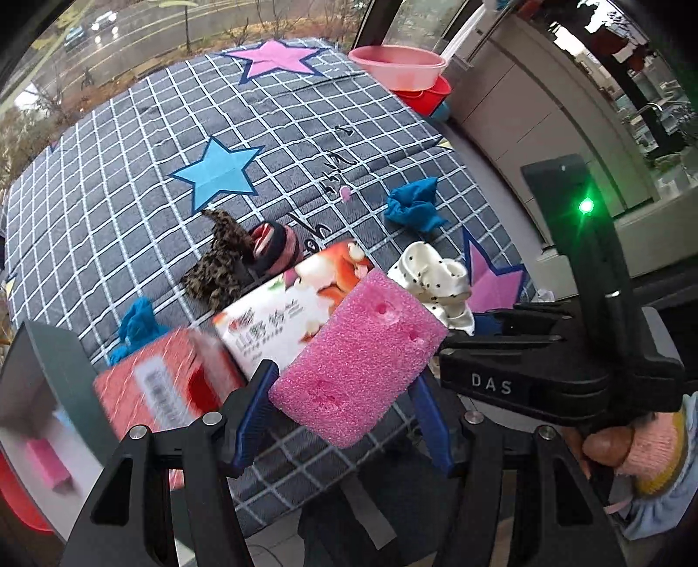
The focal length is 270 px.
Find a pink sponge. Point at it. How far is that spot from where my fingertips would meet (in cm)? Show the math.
Where the fingertips would meet: at (341, 367), depth ≈ 13.1 cm
Pink sponge: at (381, 337), depth ≈ 10.0 cm
Forward = object depth − fingertip depth = 10.0 − 13.1 = -3.1 cm
Right of the fingertips ≈ 1.5 cm
Down from the fingertips ≈ -2.0 cm
Distance = √(forward² + right² + down²) = √((-3.1)² + 1.5² + (-2.0)²) = 4.0 cm
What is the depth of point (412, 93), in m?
0.803
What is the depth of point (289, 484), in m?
0.233
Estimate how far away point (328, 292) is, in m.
0.232
